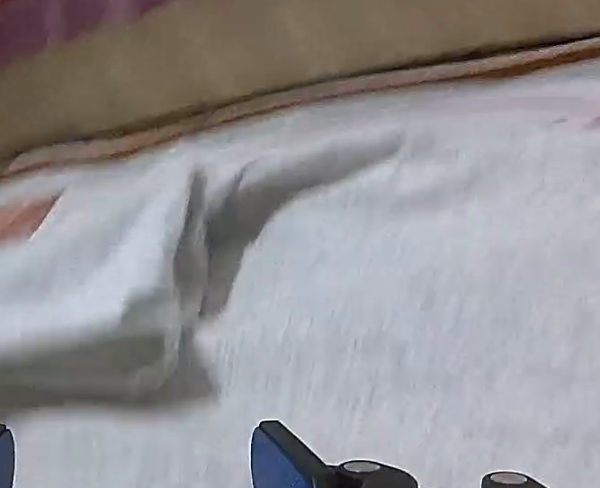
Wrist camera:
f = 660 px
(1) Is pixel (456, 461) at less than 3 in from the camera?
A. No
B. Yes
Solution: A. No
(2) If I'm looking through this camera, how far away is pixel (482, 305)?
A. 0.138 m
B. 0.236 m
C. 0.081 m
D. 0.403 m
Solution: B. 0.236 m
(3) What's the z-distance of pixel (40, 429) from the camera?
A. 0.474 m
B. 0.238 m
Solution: B. 0.238 m
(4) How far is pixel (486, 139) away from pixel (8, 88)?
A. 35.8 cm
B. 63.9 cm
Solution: A. 35.8 cm
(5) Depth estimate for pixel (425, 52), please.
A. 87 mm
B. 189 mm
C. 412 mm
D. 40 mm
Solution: C. 412 mm
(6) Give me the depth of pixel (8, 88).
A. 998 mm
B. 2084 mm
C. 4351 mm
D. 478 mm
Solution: D. 478 mm
